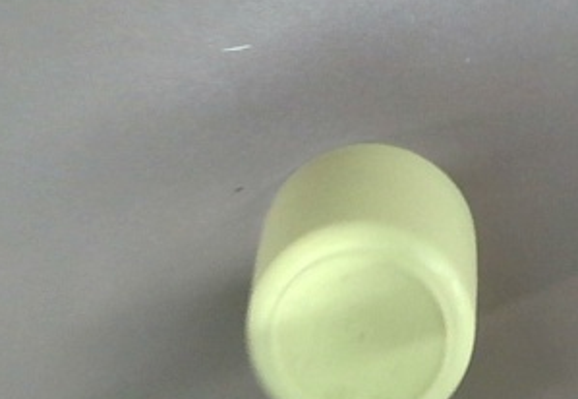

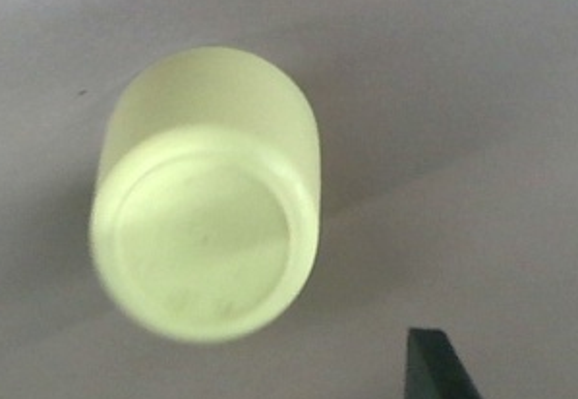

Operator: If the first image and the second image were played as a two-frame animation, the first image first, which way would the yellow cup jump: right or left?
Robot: left
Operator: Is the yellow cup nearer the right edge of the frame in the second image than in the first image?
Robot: no
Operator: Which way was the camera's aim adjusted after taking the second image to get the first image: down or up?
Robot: up
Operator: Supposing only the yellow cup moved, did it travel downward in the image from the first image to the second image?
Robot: no
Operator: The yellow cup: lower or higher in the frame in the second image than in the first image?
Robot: higher
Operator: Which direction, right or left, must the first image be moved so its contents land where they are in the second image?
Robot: left
